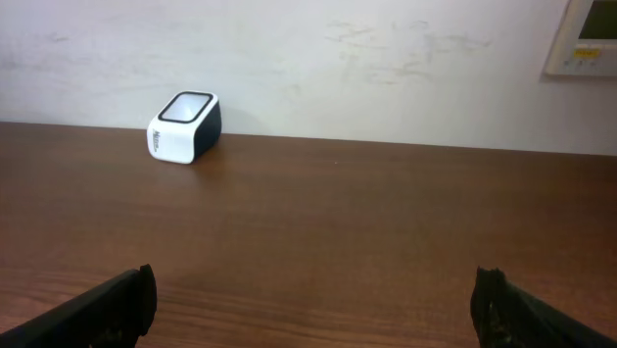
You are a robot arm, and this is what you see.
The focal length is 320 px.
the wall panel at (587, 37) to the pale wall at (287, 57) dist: 47 cm
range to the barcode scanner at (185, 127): 51 cm
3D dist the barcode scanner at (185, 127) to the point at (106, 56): 26 cm
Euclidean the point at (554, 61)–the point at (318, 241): 49 cm
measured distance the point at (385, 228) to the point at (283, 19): 38 cm
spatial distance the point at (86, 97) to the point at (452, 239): 72 cm
